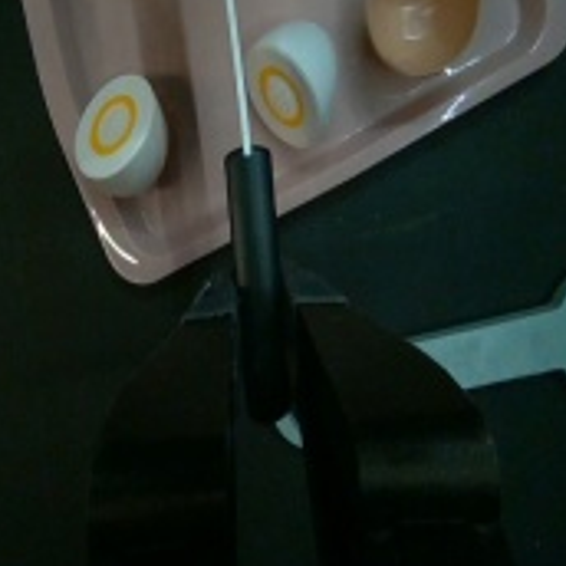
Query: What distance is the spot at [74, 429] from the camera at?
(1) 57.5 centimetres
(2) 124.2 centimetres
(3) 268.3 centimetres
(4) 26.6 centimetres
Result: (4) 26.6 centimetres
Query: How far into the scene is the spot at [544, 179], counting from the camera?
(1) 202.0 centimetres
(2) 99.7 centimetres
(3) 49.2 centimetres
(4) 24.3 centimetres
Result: (4) 24.3 centimetres
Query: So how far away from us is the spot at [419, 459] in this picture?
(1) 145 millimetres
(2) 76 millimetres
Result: (2) 76 millimetres
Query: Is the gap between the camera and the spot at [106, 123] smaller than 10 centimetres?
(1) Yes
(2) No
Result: (2) No
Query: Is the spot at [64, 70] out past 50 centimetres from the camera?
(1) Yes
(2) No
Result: (2) No
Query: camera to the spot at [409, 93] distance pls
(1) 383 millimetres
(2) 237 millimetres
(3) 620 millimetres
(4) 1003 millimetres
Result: (2) 237 millimetres
